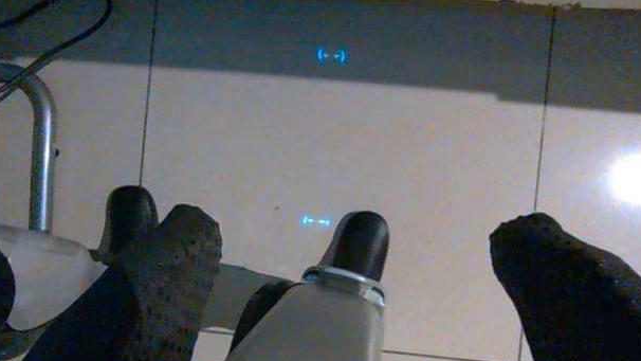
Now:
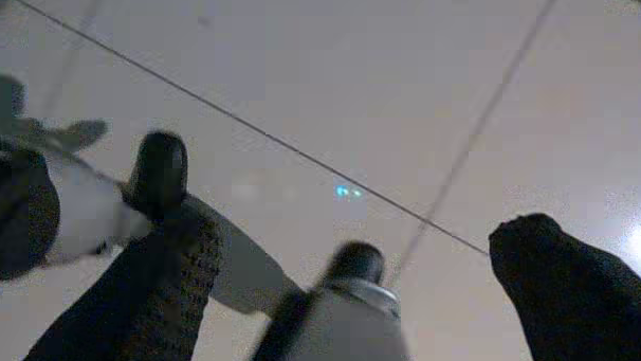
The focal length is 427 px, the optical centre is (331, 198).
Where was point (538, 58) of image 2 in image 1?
[558, 176]
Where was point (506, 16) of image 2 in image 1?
[513, 150]
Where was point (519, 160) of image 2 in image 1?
hidden
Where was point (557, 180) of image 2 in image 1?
hidden
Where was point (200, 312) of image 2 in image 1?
on the gripper
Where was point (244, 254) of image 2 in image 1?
out of view
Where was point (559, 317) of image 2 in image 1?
on the gripper
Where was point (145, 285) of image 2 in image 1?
on the gripper
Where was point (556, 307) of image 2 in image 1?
on the gripper
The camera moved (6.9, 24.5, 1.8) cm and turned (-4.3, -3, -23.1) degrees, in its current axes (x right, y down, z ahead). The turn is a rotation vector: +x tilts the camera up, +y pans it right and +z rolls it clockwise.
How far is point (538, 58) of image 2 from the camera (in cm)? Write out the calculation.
In image 1: (558, 176)
Lens distortion: small
Corrected for the turn = (558, 176) rotated by (4.3, 3, 23.1) degrees = (583, 242)
Shift in y = 242 − 58 = 184 px
Pixels from centre = 242 − 198 = 44 px
Depth = (focal length × move down − pixels from centre × move ahead) ÷ shift = (427 × 24.5 − 44 × 1.8) ÷ 184 = (10461.5 − 79.2) ÷ 184 = 10382.3 ÷ 184 = 56.4 cm
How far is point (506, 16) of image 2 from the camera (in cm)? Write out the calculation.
In image 1: (513, 150)
Lens distortion: small
Corrected for the turn = (513, 150) rotated by (4.3, 3, 23.1) degrees = (551, 199)
Shift in y = 199 − 16 = 183 px
Pixels from centre = 199 − 198 = 1 px
Depth = (focal length × move down − pixels from centre × move ahead) ÷ shift = (427 × 24.5 − 1 × 1.8) ÷ 183 = (10461.5 − 1.8) ÷ 183 = 10459.7 ÷ 183 = 57.2 cm
